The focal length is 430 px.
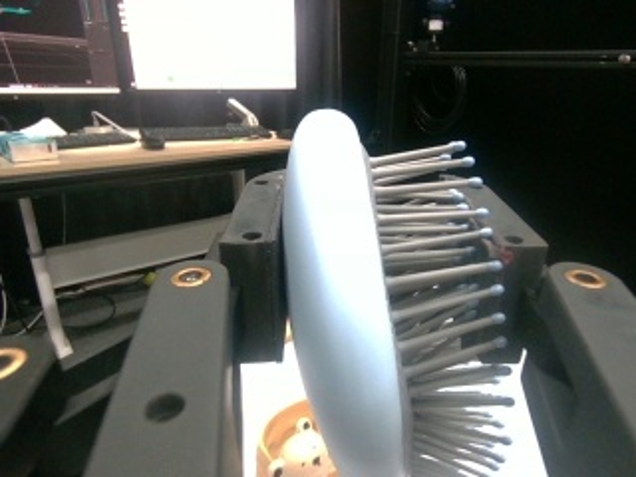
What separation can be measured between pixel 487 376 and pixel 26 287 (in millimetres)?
1734

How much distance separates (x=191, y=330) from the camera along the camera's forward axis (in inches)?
2.62

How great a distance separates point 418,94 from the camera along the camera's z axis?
152.7 cm

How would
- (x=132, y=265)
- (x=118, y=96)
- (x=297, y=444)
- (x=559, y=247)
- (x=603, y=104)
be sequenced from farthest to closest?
(x=132, y=265), (x=118, y=96), (x=559, y=247), (x=603, y=104), (x=297, y=444)

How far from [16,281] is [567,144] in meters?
1.75

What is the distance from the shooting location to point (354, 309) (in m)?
0.07

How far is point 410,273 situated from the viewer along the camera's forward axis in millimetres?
92

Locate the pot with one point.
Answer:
(281, 446)

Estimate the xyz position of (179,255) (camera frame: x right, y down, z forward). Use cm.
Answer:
(-55.9, 6.9, 179.2)

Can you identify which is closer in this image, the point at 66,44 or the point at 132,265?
the point at 66,44

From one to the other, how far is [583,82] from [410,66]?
0.56 m

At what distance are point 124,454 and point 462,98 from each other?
1510 mm

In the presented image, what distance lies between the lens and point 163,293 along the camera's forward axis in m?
0.07

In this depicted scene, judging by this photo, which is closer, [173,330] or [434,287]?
[173,330]

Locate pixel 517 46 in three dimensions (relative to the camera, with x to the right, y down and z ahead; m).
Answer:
(0.576, -0.553, 1.205)

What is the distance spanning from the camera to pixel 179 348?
6.3 cm

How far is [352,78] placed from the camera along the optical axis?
159.2 centimetres

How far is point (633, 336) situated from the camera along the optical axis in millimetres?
61
